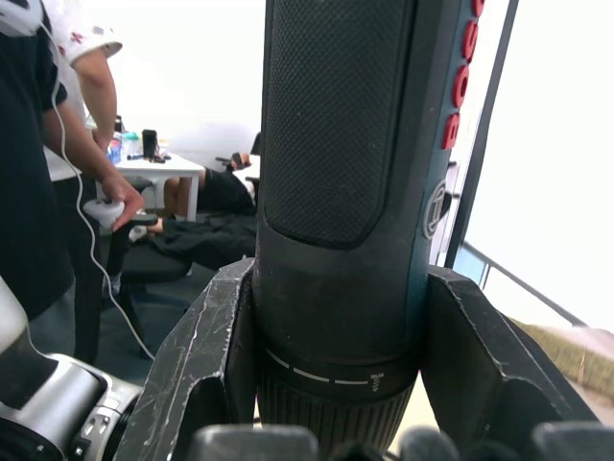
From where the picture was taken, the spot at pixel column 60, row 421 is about 251 millimetres away.
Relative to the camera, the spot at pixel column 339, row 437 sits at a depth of 82 millimetres.
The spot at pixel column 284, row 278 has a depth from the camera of 70 millimetres.
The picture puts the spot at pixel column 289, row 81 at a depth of 60 millimetres.
